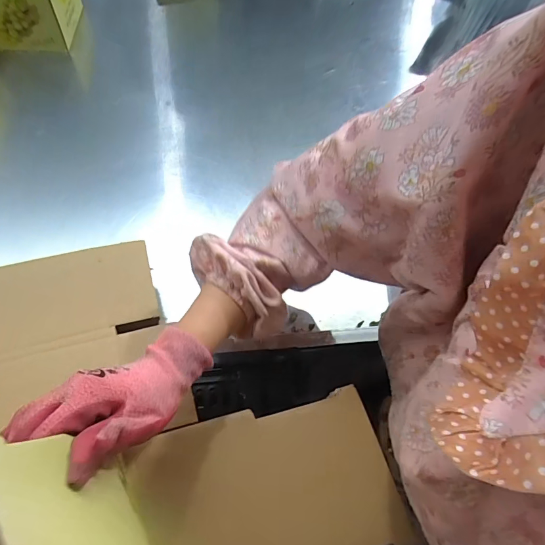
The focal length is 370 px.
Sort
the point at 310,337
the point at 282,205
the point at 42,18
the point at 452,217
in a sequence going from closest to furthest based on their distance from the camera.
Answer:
the point at 452,217
the point at 282,205
the point at 310,337
the point at 42,18

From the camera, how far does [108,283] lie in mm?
395

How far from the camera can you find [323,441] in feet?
1.19

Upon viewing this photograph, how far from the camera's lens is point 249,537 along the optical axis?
325 mm

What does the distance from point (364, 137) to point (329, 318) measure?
30.0 centimetres

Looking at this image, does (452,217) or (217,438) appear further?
(217,438)

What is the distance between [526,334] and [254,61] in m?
0.66

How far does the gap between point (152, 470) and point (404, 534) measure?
221mm

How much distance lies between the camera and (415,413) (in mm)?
286

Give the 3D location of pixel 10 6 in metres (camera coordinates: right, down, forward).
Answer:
(-0.466, -0.474, 0.571)

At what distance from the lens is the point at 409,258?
25.1 centimetres

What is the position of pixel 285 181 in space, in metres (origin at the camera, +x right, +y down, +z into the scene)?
(0.008, -0.078, 0.317)

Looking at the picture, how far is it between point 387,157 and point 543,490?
174 millimetres

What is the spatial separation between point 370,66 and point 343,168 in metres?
0.57

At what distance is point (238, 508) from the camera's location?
33.2 cm

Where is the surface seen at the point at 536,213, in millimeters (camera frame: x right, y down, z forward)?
(108, -25, 176)

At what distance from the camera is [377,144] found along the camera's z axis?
0.805 ft

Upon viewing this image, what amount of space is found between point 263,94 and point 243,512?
2.149 ft

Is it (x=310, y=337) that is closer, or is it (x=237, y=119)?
(x=310, y=337)

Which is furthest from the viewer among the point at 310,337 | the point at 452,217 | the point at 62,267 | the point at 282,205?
the point at 310,337

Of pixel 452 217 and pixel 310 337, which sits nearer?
pixel 452 217

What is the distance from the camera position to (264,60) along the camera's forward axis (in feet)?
2.25

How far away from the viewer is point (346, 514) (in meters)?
0.34
